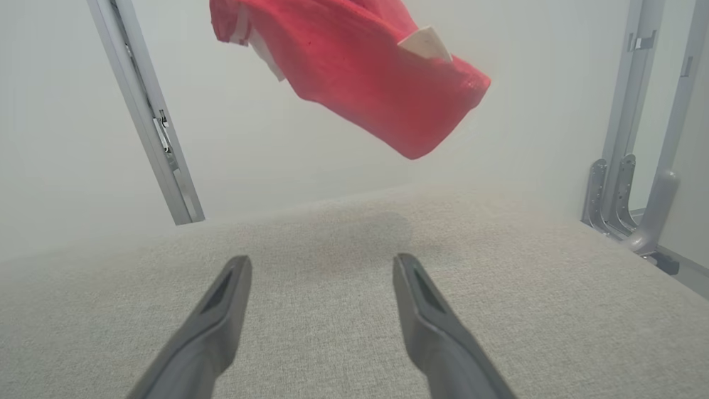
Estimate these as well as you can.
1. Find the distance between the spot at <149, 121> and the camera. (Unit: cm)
About 68.8 cm.
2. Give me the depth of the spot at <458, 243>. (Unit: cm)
About 34.9 cm.
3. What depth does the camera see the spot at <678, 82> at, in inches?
About 27.5 in.
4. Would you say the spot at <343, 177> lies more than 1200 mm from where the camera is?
No.
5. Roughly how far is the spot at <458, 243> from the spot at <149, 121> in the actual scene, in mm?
About 650 mm.
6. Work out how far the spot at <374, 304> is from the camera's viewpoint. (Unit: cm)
About 27.2 cm.
